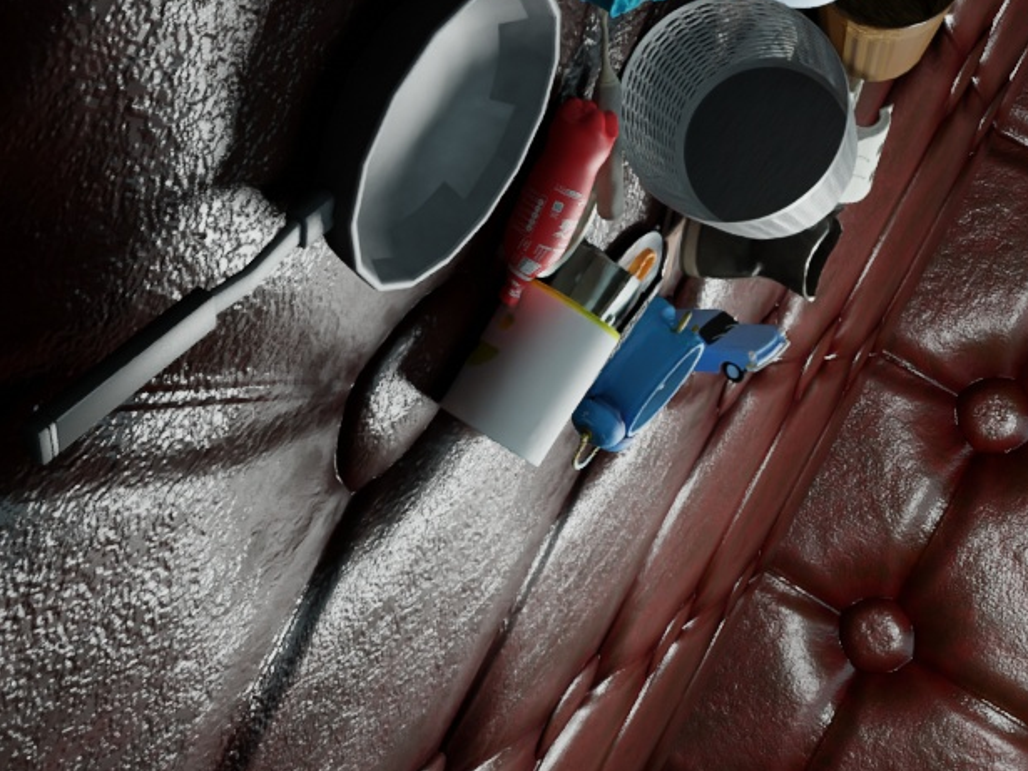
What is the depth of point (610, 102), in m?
0.993
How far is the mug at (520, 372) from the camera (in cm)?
104.4
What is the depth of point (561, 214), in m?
0.967
